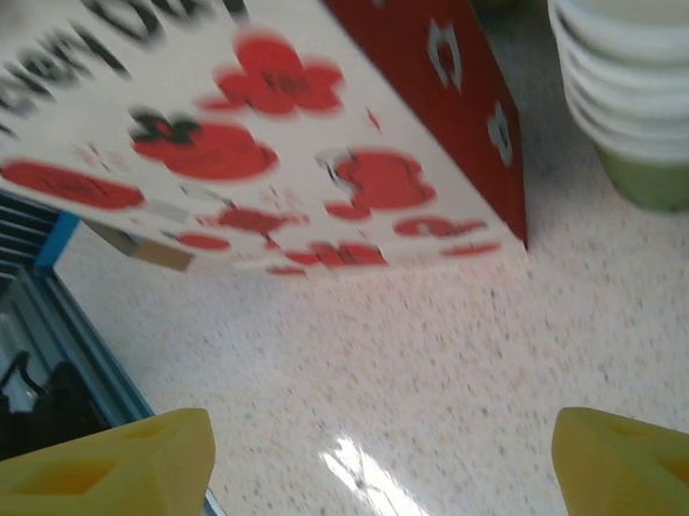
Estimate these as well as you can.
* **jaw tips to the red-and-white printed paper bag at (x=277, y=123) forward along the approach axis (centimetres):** 9.7
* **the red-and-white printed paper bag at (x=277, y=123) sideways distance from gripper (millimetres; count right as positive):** -36
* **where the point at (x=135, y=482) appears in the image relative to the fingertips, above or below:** below
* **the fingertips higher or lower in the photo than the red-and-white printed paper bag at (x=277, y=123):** lower
